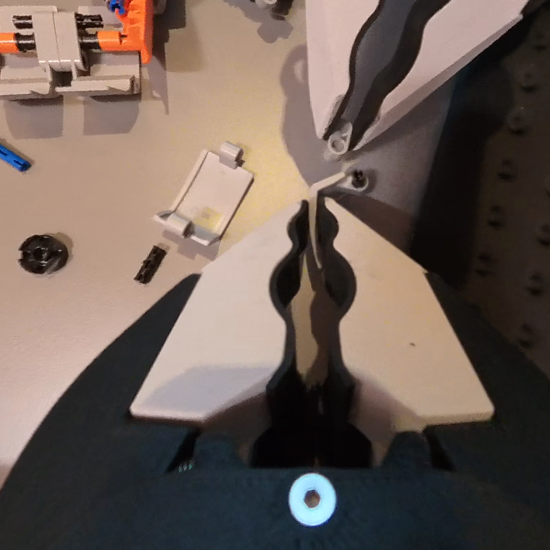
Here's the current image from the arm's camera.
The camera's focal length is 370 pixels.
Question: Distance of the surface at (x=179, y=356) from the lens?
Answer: About 3.1in.

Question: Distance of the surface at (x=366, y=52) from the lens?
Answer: About 6.7in.

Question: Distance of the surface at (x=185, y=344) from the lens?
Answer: About 3.1in.

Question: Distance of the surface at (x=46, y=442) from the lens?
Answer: About 2.6in.

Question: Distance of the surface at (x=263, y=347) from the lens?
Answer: About 3.1in.

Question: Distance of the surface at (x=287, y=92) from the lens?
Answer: About 6.6in.

